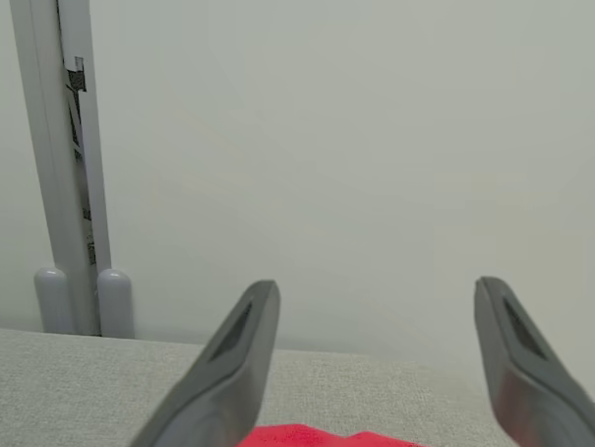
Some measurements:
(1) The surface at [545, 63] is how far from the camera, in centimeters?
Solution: approx. 48.4 cm
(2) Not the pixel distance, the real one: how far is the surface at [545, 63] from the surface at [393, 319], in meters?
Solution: approx. 0.388 m
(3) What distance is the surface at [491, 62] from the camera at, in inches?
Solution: approx. 19.3 in
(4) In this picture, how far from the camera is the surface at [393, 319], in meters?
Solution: approx. 0.681 m
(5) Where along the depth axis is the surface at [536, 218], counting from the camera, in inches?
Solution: approx. 22.9 in
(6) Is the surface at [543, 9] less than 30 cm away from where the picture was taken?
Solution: no
